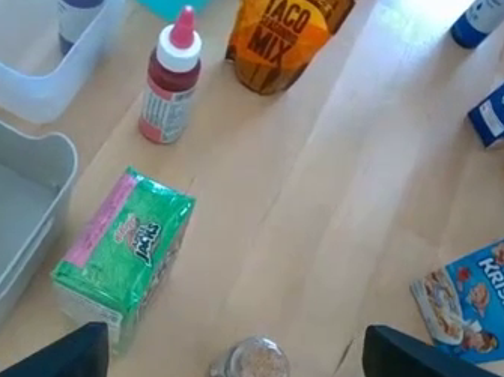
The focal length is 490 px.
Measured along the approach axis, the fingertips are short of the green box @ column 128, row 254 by 11.5 centimeters.
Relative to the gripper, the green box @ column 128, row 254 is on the left.
